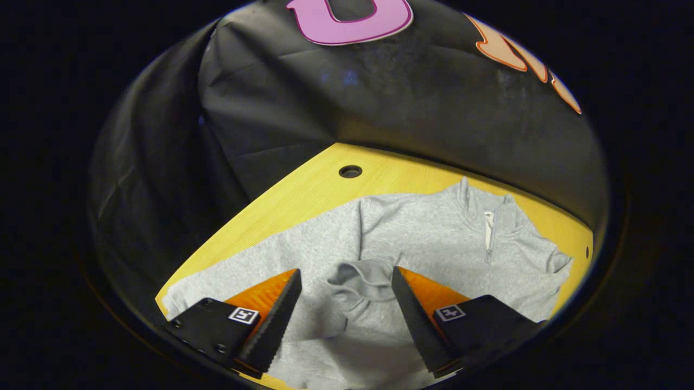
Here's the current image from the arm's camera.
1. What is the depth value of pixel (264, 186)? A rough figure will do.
It's roughly 24 inches from the lens.
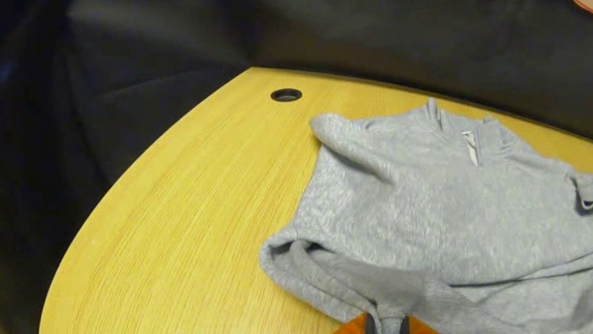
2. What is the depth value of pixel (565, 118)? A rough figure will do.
It's roughly 16 inches from the lens.
